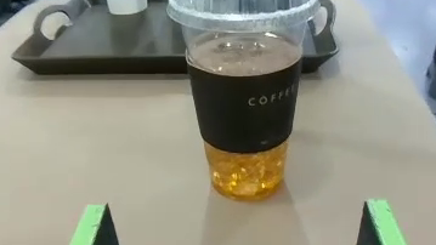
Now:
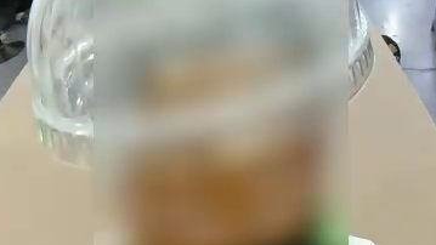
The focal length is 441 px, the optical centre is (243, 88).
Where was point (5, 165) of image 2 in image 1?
out of view
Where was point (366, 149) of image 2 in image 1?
[367, 154]
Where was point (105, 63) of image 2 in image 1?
moved
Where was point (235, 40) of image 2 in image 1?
moved
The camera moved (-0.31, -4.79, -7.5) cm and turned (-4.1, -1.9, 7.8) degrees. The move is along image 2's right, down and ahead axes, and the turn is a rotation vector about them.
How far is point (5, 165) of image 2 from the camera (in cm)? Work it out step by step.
Match in image 1: out of view, so can't triangulate
Estimated depth ≈ 49.2 cm
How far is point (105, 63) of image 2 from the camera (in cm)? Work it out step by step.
Match in image 1: it moved, so can't triangulate
Estimated depth ≈ 8.0 cm
